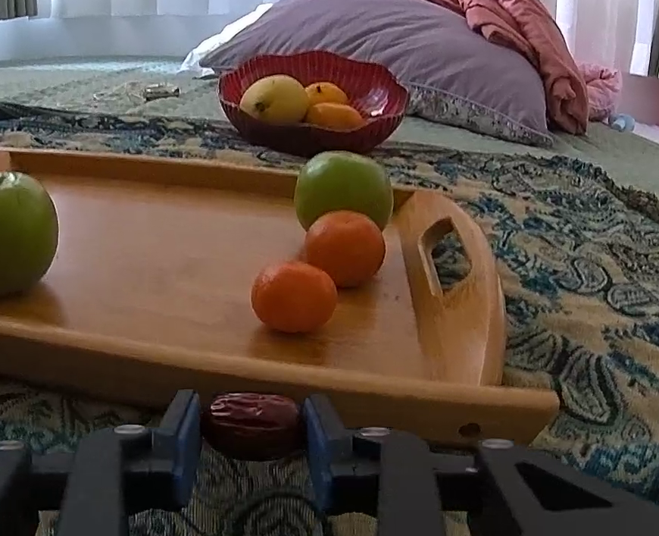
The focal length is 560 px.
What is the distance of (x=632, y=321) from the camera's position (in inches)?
11.48

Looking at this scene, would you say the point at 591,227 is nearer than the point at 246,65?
Yes

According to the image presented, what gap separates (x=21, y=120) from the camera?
1.845 ft

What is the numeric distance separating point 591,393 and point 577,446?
4.7cm

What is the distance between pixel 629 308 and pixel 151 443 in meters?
0.31

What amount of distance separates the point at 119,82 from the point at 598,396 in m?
1.07

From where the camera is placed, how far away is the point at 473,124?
892mm

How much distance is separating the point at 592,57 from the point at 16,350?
181.6 cm

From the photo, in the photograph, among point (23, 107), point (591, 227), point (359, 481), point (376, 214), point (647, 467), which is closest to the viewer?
point (359, 481)

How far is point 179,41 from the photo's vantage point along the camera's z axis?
1.64m

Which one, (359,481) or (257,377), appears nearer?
(359,481)

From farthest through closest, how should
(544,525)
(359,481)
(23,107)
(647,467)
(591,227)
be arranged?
(23,107) > (591,227) > (647,467) > (359,481) > (544,525)

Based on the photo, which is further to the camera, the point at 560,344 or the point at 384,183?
the point at 384,183

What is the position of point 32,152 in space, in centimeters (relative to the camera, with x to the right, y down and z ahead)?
(-23.6, -9.4, 40.1)

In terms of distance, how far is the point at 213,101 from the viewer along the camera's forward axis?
855 millimetres

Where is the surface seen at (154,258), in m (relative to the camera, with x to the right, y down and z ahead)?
(-0.094, -0.005, 0.293)

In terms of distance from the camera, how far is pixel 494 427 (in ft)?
0.61

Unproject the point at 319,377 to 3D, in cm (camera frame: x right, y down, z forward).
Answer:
(-0.3, 3.6, 18.3)

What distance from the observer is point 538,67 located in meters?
0.99

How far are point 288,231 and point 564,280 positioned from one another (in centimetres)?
17.9

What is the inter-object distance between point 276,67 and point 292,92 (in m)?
0.13

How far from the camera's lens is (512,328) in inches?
10.69

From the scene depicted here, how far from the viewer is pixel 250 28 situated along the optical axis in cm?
106.5
